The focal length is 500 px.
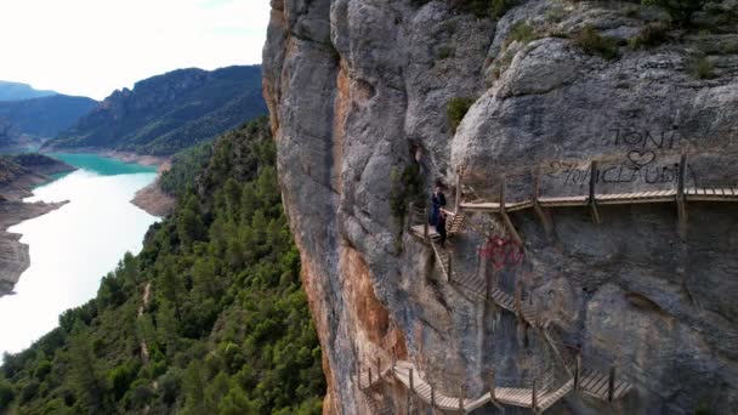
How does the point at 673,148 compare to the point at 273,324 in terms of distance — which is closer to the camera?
the point at 673,148

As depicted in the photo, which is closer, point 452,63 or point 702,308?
point 702,308

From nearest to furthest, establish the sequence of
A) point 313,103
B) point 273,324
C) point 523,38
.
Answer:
1. point 523,38
2. point 313,103
3. point 273,324

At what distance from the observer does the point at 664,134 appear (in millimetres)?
8914

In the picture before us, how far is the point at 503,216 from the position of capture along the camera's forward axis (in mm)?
10195

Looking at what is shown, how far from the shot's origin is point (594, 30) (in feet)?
32.7

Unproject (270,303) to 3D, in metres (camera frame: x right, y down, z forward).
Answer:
(-7.74, 7.55, 39.16)

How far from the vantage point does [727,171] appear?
8.31m

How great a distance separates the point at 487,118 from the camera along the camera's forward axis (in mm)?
10242

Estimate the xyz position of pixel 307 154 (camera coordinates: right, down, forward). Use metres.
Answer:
(-2.27, -1.96, 18.56)

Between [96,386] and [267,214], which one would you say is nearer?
[96,386]

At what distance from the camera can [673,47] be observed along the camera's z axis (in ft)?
30.8

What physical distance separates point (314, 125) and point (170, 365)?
33423 mm

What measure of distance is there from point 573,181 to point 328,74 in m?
10.8

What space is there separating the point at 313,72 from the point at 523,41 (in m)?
9.37

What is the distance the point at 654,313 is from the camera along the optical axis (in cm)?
920

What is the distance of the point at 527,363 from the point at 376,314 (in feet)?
17.9

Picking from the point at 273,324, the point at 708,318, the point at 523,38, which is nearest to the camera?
the point at 708,318

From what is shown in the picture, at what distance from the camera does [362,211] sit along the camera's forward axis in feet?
47.8

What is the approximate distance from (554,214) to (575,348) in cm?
272

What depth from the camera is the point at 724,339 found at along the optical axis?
8.63m

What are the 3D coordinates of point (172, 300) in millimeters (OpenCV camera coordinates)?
(-19061, 9029, 48656)

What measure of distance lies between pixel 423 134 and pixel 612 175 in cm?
467
